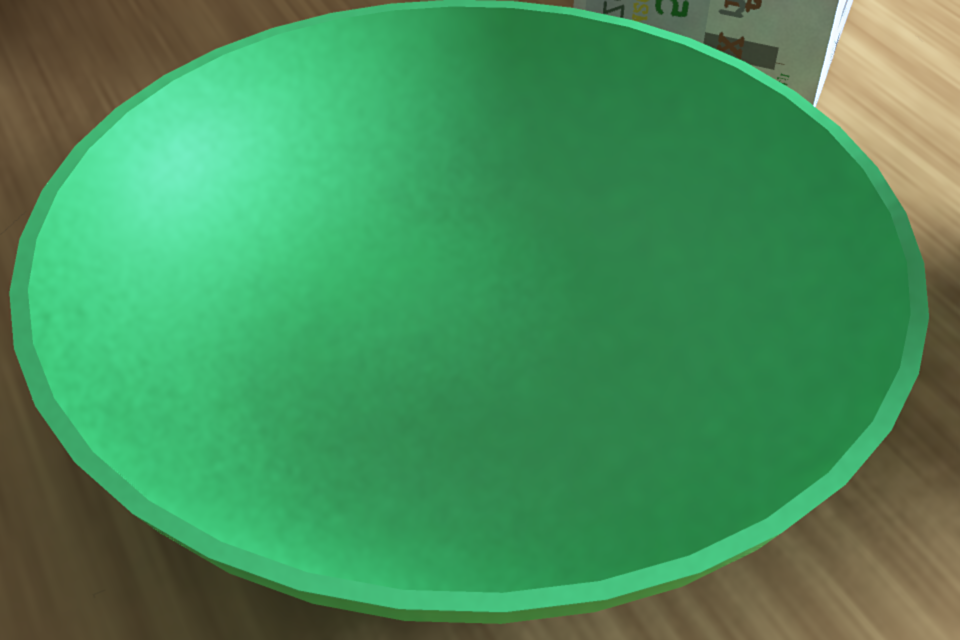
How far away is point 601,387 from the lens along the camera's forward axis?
0.774ft

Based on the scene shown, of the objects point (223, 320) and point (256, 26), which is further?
point (256, 26)

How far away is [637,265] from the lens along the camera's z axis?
0.854 ft

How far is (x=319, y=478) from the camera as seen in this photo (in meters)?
0.219

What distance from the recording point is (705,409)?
229 mm

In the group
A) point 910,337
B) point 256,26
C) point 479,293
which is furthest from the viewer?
point 256,26

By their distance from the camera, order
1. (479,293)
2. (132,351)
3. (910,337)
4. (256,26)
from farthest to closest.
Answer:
(256,26) > (479,293) > (132,351) > (910,337)

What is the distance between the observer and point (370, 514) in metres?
0.213

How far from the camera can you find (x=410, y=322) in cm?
24.8

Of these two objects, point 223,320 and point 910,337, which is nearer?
point 910,337

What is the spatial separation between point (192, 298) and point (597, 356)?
0.082 metres

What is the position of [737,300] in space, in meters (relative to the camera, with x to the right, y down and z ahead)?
(0.052, -0.004, 0.245)

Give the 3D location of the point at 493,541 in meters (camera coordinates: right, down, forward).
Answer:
(0.002, 0.038, 0.208)

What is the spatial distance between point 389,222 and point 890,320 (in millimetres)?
112

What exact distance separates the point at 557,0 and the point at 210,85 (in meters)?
0.130

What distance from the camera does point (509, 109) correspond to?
0.911 ft

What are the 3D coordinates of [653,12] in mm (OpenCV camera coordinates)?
(43, -77, 301)

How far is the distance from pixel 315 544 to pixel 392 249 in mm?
84

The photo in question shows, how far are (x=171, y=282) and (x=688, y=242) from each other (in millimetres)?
108

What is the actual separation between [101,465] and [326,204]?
104 millimetres

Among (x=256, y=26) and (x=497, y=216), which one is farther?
(x=256, y=26)

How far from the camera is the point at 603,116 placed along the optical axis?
27.3 centimetres

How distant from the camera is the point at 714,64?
10.21 inches
